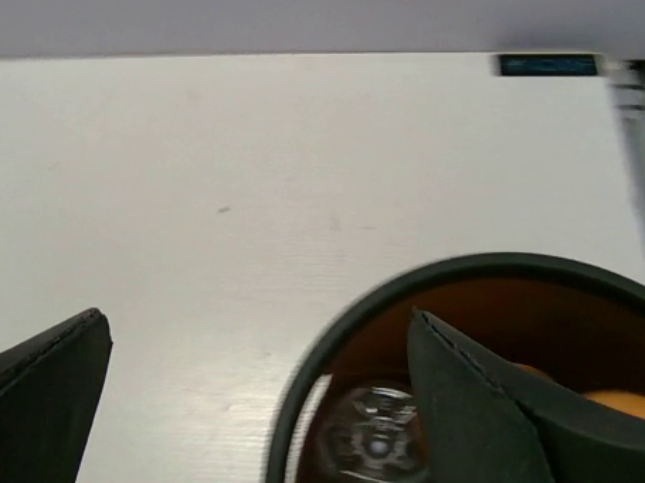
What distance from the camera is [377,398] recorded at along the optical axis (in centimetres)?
25.6

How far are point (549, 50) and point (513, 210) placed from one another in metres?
0.215

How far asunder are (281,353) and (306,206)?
0.152 m

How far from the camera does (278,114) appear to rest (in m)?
0.611

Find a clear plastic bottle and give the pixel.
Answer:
(373, 468)

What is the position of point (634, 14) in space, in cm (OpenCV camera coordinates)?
(31.4, -22.9, 58.9)

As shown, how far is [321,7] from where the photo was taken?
0.601 m

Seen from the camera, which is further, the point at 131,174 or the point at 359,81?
the point at 359,81

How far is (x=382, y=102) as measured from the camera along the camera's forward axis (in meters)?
0.611

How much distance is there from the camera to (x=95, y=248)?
21.27 inches

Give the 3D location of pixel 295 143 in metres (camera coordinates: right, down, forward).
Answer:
(-0.029, -0.103, 0.590)

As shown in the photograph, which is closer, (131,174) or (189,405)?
(189,405)

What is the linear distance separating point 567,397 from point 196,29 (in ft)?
2.080

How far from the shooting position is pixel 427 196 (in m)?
0.550

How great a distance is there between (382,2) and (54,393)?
0.571 metres

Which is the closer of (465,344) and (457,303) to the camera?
(465,344)

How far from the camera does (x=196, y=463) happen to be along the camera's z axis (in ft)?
1.430

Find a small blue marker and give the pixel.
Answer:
[549, 64]

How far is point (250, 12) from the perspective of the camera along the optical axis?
61.0cm
